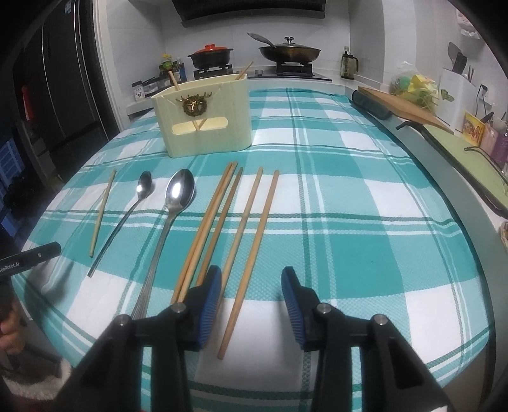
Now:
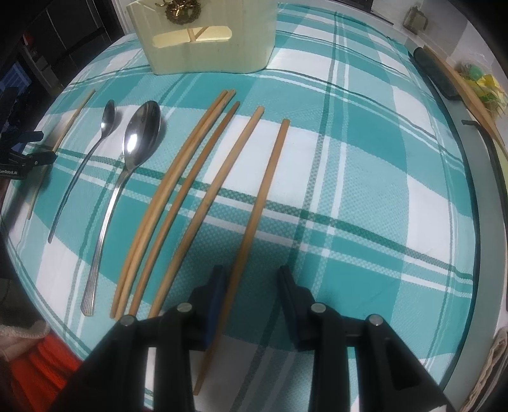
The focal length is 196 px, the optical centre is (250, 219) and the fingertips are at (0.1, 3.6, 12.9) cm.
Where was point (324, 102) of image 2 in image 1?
[295, 156]
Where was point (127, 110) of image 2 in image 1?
[158, 181]
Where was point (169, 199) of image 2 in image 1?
[212, 225]
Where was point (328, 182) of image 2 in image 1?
[312, 196]
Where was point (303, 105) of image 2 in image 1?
[283, 161]
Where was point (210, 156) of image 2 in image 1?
[234, 199]
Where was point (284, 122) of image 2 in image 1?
[275, 172]
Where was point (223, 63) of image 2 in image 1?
[224, 144]
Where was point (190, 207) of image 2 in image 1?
[229, 227]
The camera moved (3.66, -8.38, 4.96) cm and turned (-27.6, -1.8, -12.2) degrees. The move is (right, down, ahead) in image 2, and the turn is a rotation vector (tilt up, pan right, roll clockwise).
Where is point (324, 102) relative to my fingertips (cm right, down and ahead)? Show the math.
Same point in image 1: (295, 156)
Lens distortion: too large to triangulate
Estimated depth: about 16.8 cm
Right of the camera: about 7.8 cm
Down from the camera: about -12.3 cm
From the fingertips = (right, down, depth) - fingertips = (7.8, -12.3, 16.8) - (0.1, 3.6, 12.9) = (7.7, -15.9, 3.9) cm
Is that point where the fingertips would close? no
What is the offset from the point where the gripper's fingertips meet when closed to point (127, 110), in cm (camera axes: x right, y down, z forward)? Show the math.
Same point in image 1: (158, 181)
Lens distortion: too large to triangulate
Estimated depth: about 17.2 cm
Right of the camera: about -14.7 cm
Down from the camera: about -13.0 cm
From the fingertips = (right, down, depth) - fingertips = (-14.7, -13.0, 17.2) - (0.1, 3.6, 12.9) = (-14.8, -16.6, 4.3) cm
Is that point where the fingertips would close? no
